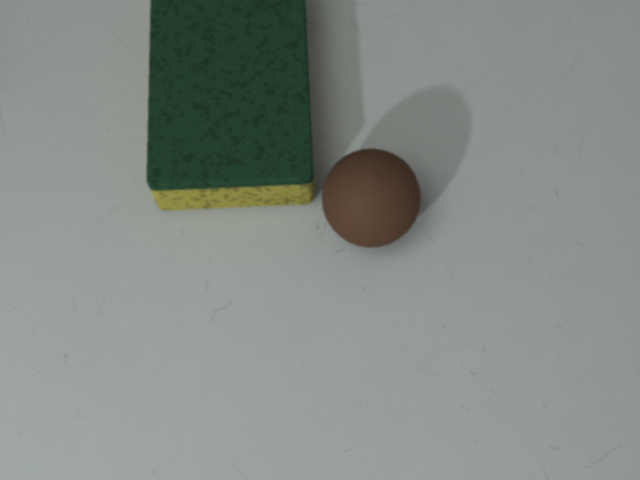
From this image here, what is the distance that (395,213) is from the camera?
356mm

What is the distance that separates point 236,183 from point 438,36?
125 millimetres

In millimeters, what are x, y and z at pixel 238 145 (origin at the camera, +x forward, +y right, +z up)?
(373, -33, 38)

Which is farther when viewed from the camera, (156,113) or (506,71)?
(506,71)

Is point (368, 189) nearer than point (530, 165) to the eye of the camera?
Yes

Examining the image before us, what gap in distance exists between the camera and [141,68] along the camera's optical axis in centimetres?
41.7

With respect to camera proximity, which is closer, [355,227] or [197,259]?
[355,227]

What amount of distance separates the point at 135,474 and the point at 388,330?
11.3cm

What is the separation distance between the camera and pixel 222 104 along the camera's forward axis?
37.9 cm

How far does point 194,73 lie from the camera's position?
0.384 meters

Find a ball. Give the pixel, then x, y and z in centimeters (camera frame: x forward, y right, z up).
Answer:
(371, 198), at (35.3, 2.0, 1.6)

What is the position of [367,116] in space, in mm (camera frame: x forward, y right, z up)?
(408, 21, 54)

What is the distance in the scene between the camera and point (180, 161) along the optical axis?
0.370 meters

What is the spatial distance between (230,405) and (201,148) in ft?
0.337

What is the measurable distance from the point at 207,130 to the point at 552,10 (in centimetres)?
17.3

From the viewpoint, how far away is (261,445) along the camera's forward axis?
357 mm

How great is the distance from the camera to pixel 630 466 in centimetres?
35.4

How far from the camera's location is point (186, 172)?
0.368 metres
